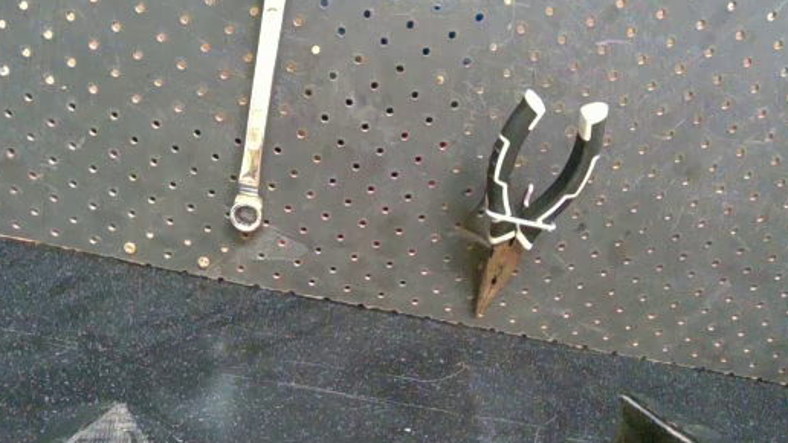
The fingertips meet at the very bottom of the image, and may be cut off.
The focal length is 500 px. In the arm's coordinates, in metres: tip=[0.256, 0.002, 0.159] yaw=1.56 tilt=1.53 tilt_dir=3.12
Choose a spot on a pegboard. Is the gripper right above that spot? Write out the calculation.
Pegboard: at (66, 86)
Spot straight below the gripper: below the picture
Gap right in the picture ≈ -0.195 m
Gap up in the picture ≈ 0.238 m
Picture right, in the arm's axes = (cos(yaw), sin(yaw)) = (cos(1.56), sin(1.56)) = (0.011, 1.000)
Picture up, in the arm's axes = (-sin(yaw), cos(yaw)) = (-1.000, 0.011)
Move = gap right × picture right + gap up × picture up = -0.195 × (0.011, 1.000) + 0.238 × (-1.000, 0.011) = (-0.240, -0.192) m
New position = tip + move = (0.256, 0.002) + (-0.240, -0.192) = (0.016, -0.190) m
Distance to move = √((-0.240)² + (-0.192)²) = 0.307 m
Lined up (within 0.02 m)? 0.307 ≥ 0.02, so no
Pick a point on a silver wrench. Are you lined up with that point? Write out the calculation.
Silver wrench: at (245, 210)
Spot straight below the gripper: below the picture
Gap right in the picture ≈ -0.075 m
Gap up in the picture ≈ 0.240 m
Picture right, in the arm's axes = (cos(yaw), sin(yaw)) = (cos(1.56), sin(1.56)) = (0.011, 1.000)
Picture up, in the arm's axes = (-sin(yaw), cos(yaw)) = (-1.000, 0.011)
Move = gap right × picture right + gap up × picture up = -0.075 × (0.011, 1.000) + 0.240 × (-1.000, 0.011) = (-0.241, -0.072) m
New position = tip + move = (0.256, 0.002) + (-0.241, -0.072) = (0.015, -0.070) m
Distance to move = √((-0.241)² + (-0.072)²) = 0.252 m
Lined up (within 0.02 m)? 0.252 ≥ 0.02, so no
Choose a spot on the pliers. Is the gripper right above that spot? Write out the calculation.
Pliers: at (516, 225)
Spot straight below the gripper: below the picture
Gap right in the picture ≈ 0.099 m
Gap up in the picture ≈ 0.215 m
Picture right, in the arm's axes = (cos(yaw), sin(yaw)) = (cos(1.56), sin(1.56)) = (0.011, 1.000)
Picture up, in the arm's axes = (-sin(yaw), cos(yaw)) = (-1.000, 0.011)
Move = gap right × picture right + gap up × picture up = 0.099 × (0.011, 1.000) + 0.215 × (-1.000, 0.011) = (-0.214, 0.101) m
New position = tip + move = (0.256, 0.002) + (-0.214, 0.101) = (0.042, 0.103) m
Distance to move = √((-0.214)² + 0.101²) = 0.237 m
Lined up (within 0.02 m)? 0.237 ≥ 0.02, so no
